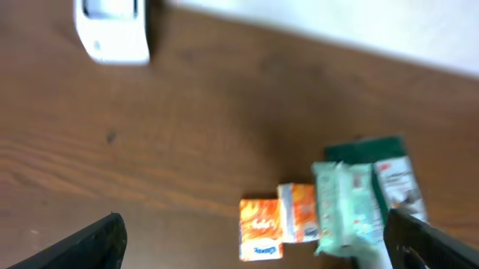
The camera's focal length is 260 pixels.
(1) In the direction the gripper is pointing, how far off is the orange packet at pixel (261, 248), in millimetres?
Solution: Around 164 mm forward.
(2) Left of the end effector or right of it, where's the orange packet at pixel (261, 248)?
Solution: Should be right.
